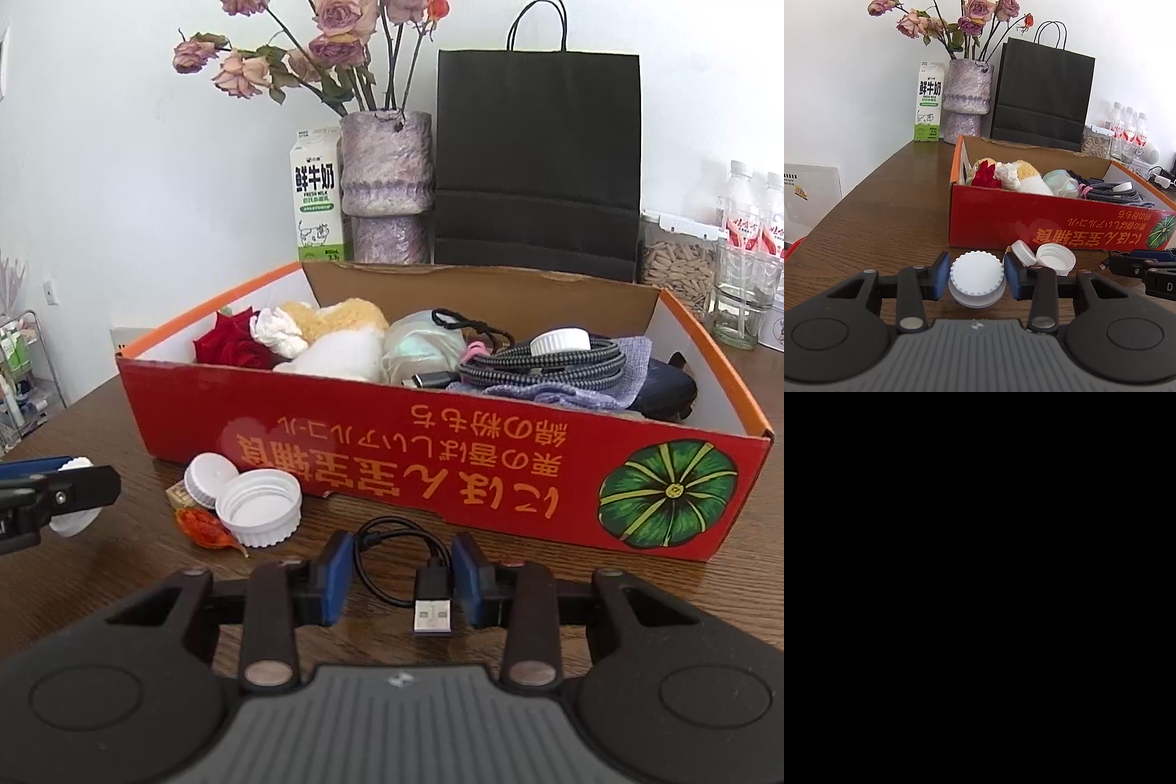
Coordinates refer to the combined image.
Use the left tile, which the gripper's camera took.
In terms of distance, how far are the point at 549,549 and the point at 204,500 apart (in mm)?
163

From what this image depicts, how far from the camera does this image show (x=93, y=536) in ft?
0.644

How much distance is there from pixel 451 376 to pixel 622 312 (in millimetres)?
186

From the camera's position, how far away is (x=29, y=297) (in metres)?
1.251

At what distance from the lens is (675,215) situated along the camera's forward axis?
50.3 centimetres

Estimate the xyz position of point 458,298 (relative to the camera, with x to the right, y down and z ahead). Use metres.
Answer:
(0.057, -0.081, 0.377)

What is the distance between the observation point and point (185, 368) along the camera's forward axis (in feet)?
0.661

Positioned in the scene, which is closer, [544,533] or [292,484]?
[544,533]

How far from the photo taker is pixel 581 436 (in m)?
0.151

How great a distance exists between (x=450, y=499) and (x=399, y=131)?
492mm

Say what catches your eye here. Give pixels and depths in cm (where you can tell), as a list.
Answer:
- short black USB cable (395, 563)
- purple woven cloth (634, 368): 21.1 cm
- fluffy yellow-and-white plush (336, 338): 27.8 cm
- braided grey cable coil (552, 369)

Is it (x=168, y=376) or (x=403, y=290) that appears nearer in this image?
(x=168, y=376)

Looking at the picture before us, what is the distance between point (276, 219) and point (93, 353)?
87.8cm

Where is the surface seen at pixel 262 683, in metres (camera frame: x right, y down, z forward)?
(-0.018, 0.039, 0.050)

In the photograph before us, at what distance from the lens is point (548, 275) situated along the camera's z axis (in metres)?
0.341

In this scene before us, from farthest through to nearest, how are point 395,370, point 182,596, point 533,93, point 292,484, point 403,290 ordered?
point 533,93 → point 403,290 → point 395,370 → point 292,484 → point 182,596

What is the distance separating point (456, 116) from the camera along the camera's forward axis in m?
0.479

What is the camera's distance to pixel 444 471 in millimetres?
181
